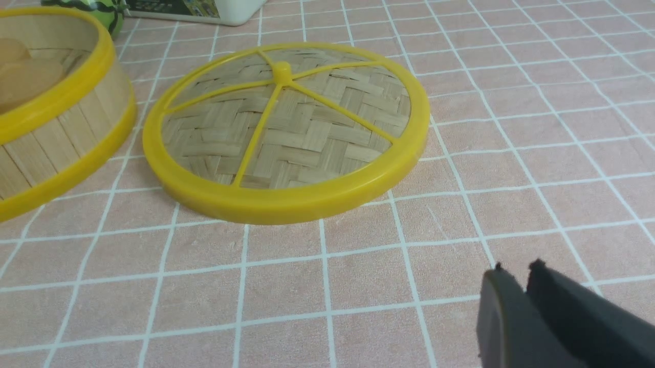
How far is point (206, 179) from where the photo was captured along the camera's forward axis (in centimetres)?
31.7

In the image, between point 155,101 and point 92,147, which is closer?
point 92,147

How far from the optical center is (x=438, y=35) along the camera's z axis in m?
0.49

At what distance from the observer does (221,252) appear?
0.966 feet

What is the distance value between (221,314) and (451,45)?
1.149 feet

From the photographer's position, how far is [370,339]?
0.24 m

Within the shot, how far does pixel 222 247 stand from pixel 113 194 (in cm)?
10.6

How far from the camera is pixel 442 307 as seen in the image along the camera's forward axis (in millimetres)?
252

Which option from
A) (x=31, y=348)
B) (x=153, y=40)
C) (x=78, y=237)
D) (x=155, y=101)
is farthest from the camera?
(x=153, y=40)

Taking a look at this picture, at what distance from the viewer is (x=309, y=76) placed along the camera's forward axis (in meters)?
0.38

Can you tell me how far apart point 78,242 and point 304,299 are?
163 mm

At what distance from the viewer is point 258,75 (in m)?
0.39

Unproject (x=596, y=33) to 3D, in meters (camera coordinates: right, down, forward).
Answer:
(0.265, -0.153, 0.459)

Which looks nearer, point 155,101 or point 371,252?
point 371,252

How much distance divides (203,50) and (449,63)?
25.6cm

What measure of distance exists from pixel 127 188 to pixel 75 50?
0.603 feet

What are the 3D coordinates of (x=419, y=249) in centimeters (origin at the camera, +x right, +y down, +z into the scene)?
(5.6, 3.7, 28.3)

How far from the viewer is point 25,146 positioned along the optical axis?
31.3 centimetres

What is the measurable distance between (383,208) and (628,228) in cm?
14.8

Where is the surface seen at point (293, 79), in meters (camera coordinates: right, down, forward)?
(-0.027, -0.087, 0.372)

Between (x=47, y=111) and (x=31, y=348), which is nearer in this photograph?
(x=31, y=348)

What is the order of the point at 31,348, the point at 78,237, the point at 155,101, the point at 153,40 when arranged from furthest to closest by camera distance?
1. the point at 153,40
2. the point at 155,101
3. the point at 78,237
4. the point at 31,348

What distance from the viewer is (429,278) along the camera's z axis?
267 millimetres
